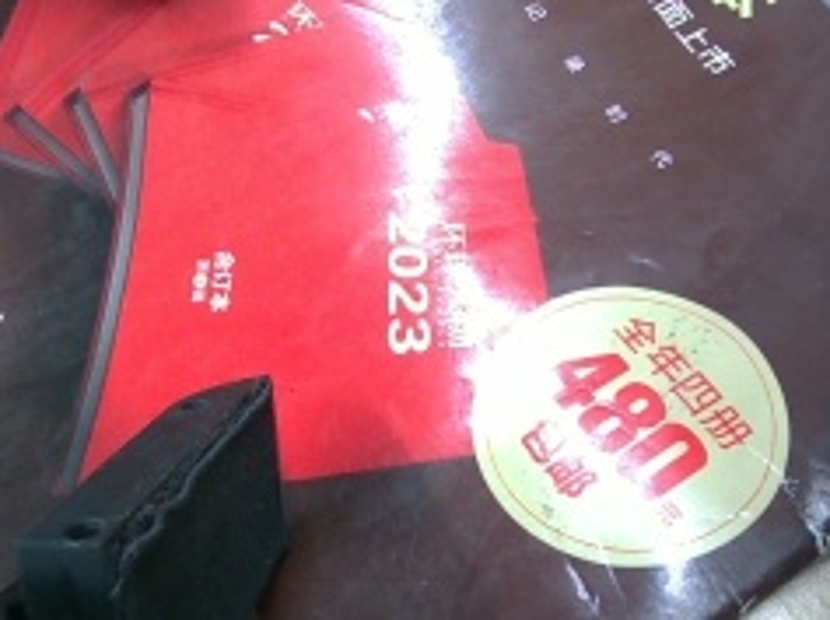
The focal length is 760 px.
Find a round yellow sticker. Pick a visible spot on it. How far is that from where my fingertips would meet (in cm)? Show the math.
Where the fingertips would meet: pixel (576, 415), depth ≈ 11.2 cm
Round yellow sticker: pixel (628, 404), depth ≈ 10.7 cm
Ahead = object depth − fingertip depth = 10.7 − 11.2 = -0.5 cm
Right of the fingertips ≈ 0.7 cm
Down from the fingertips ≈ -0.2 cm
Distance = √(ahead² + right² + down²) = √((-0.5)² + 0.7² + (-0.2)²) = 0.9 cm
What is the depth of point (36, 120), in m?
0.129
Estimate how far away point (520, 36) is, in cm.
14.3
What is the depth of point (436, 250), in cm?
12.2
